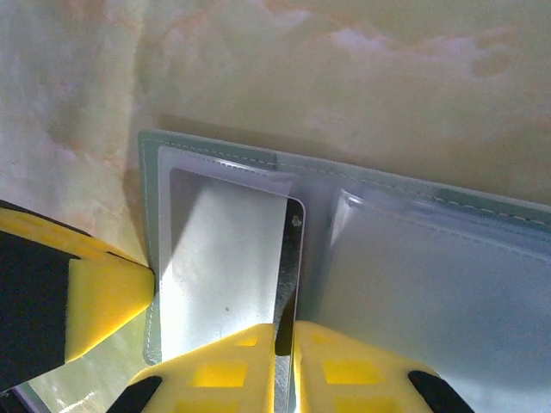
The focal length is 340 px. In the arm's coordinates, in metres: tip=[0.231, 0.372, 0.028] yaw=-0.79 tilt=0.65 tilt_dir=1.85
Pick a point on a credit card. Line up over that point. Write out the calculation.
Credit card: pixel (290, 258)
Where the gripper would land: (293, 330)
Gap right in the image ≈ -0.002 m
Gap up in the image ≈ 0.020 m
Image right, in the arm's axes = (cos(yaw), sin(yaw)) = (cos(-0.79), sin(-0.79)) = (0.704, -0.710)
Image up, in the arm's axes = (-sin(yaw), cos(yaw)) = (0.710, 0.704)
Move = gap right * image right + gap up * image up = -0.002 * (0.704, -0.710) + 0.020 * (0.710, 0.704) = (0.013, 0.015) m
New position = tip + move = (0.231, 0.372) + (0.013, 0.015) = (0.244, 0.387) m
Length of the move = sqrt(0.013^2 + 0.015^2) = 0.01985 m
Lined up before moving (within 0.02 m)? 0.01985 < 0.02, so yes
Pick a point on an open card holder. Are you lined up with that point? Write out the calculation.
Open card holder: pixel (413, 258)
Where the gripper would land: (293, 330)
Gap right in the image ≈ 0.031 m
Gap up in the image ≈ 0.024 m
Image right, in the arm's axes = (cos(yaw), sin(yaw)) = (cos(-0.79), sin(-0.79)) = (0.704, -0.710)
Image up, in the arm's axes = (-sin(yaw), cos(yaw)) = (0.710, 0.704)
Move = gap right * image right + gap up * image up = 0.031 * (0.704, -0.710) + 0.024 * (0.710, 0.704) = (0.039, -0.005) m
New position = tip + move = (0.231, 0.372) + (0.039, -0.005) = (0.270, 0.367) m
Length of the move = sqrt(0.039^2 + (-0.005)^2) = 0.039 m
Lined up (within 0.02 m)? 0.039 >= 0.02, so no
